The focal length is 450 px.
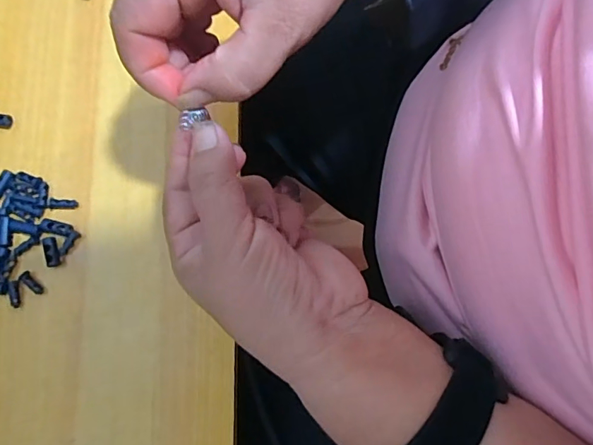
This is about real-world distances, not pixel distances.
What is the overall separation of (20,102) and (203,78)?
0.622 feet

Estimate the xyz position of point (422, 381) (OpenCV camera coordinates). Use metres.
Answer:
(0.054, 0.067, 0.193)

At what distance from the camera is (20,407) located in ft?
0.887

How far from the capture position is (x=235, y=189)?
188mm

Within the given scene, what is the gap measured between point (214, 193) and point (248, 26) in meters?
0.067

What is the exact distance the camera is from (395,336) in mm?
202

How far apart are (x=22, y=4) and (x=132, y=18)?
0.682ft

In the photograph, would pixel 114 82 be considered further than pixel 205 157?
Yes

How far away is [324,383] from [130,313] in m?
0.145

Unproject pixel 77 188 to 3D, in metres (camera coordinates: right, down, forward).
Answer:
(-0.141, -0.022, 0.291)

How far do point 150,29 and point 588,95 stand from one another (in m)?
0.164

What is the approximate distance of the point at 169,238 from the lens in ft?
0.717

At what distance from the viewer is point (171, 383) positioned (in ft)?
0.891

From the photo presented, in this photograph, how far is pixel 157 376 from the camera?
0.891 ft

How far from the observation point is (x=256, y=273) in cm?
18.3

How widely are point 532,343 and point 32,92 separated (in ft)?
1.087

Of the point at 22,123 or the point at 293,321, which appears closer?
the point at 293,321

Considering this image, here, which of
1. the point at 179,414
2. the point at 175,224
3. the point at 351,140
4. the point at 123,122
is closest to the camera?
the point at 175,224

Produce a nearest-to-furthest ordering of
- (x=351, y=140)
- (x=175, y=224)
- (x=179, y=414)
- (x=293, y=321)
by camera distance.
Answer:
(x=293, y=321), (x=175, y=224), (x=179, y=414), (x=351, y=140)

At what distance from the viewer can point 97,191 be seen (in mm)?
290

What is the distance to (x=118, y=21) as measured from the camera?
17.7cm

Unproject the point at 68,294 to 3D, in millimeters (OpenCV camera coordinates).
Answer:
(-141, 44, 279)

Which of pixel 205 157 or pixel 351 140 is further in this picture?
pixel 351 140
